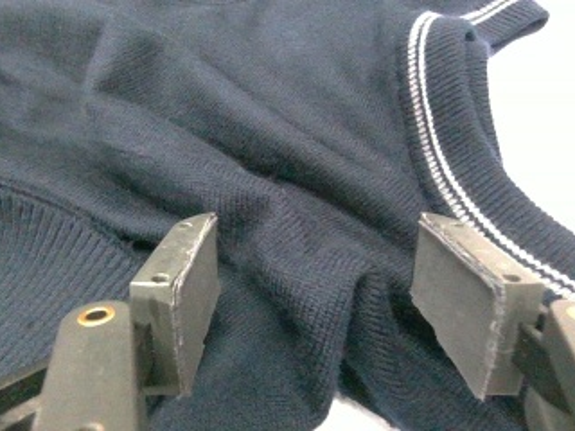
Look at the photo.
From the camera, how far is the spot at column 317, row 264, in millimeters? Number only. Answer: 136
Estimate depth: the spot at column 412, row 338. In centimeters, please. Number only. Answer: 11.9
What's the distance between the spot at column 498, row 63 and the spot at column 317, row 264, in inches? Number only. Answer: 5.7
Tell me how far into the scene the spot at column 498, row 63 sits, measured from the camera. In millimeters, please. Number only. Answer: 195
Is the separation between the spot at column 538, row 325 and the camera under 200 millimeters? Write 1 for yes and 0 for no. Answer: 1
